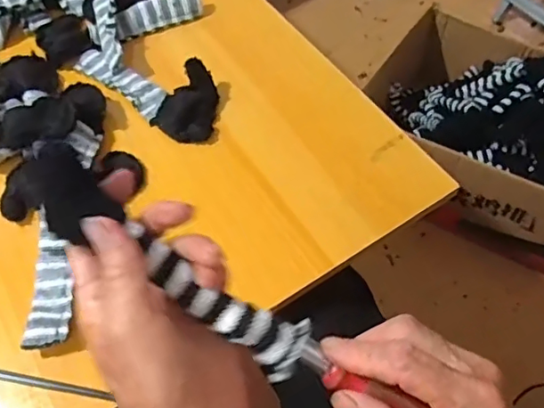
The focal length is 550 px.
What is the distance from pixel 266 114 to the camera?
539 mm

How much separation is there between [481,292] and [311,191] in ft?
1.998

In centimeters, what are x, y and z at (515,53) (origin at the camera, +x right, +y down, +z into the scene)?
(44.0, -27.1, 98.7)

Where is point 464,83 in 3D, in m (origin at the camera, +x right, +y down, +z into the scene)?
(0.344, -0.216, 0.981)

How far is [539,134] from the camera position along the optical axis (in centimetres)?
86.9

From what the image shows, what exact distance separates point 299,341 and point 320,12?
123.8 cm

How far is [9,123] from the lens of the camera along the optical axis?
522mm

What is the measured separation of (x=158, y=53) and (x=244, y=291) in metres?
0.305

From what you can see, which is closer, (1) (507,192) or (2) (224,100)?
(2) (224,100)

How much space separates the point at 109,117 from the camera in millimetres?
563

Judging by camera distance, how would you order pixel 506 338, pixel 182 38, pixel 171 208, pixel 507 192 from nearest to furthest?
pixel 171 208 < pixel 182 38 < pixel 507 192 < pixel 506 338

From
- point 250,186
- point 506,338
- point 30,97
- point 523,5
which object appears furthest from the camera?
point 523,5

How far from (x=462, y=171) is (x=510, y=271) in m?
0.230

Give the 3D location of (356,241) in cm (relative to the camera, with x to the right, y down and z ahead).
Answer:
(7.2, 3.2, 46.7)

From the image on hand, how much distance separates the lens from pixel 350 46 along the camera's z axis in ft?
4.341

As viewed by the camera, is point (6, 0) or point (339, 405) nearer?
point (339, 405)

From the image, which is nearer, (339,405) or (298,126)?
(339,405)

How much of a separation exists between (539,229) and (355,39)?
2.210 feet

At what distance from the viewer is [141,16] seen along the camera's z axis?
0.608 metres

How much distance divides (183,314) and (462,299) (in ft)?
2.606

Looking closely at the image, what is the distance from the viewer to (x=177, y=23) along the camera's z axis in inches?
24.44

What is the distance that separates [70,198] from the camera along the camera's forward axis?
277 millimetres

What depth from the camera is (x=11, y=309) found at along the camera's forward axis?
17.66 inches
